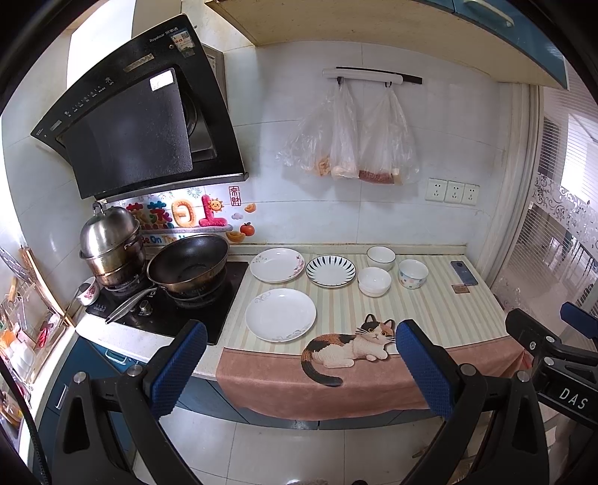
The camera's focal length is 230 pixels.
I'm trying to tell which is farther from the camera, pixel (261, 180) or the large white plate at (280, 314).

pixel (261, 180)

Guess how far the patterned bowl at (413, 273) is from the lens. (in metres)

around 0.758 m

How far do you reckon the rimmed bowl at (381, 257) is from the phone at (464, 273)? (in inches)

around 14.9 in

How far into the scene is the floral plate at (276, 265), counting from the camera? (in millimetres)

around 891 mm

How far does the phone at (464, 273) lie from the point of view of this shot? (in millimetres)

around 769 mm

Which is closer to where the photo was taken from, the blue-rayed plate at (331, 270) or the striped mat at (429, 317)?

the striped mat

